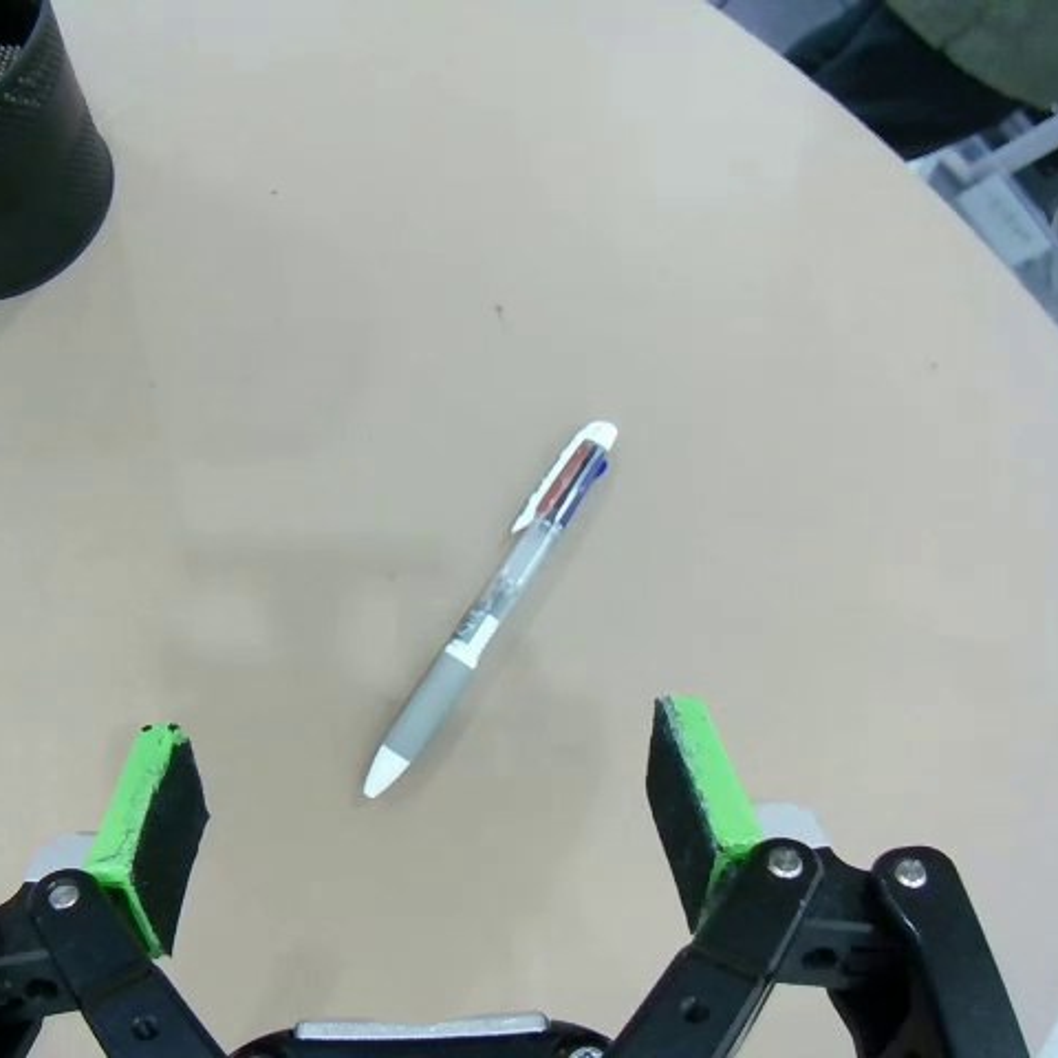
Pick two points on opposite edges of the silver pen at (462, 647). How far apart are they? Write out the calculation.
Real span ~ 14.1 cm
Opposite edges: (367, 797), (605, 423)
Apparent span = sqrt((605 - 367)**2 + (797 - 423)**2) = 443 px
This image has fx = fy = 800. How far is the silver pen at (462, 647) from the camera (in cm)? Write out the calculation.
Depth = focal length * real span / apparent span = 800 * 14.1 / 443 = 25.5 cm
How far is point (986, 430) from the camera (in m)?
0.288
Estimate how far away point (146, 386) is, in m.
0.243
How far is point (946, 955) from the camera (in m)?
0.067
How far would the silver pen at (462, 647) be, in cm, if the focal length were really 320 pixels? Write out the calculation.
Depth = focal length * real span / apparent span = 320 * 14.1 / 443 = 10.2 cm
